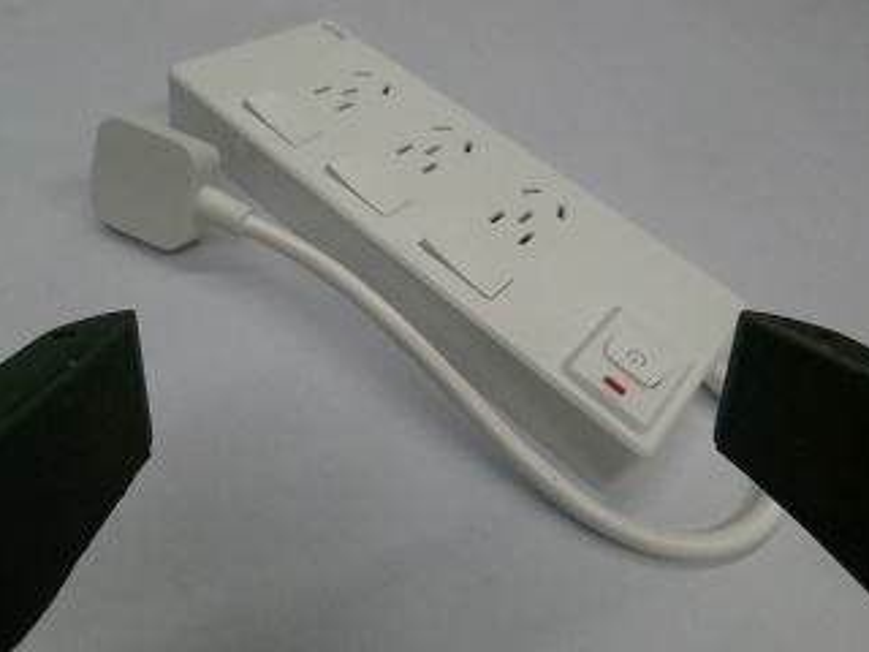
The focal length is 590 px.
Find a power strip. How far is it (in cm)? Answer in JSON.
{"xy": [571, 316], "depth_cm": 18.2}
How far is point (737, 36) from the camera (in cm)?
42.9
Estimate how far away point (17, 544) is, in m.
0.062
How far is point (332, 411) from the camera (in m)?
0.173
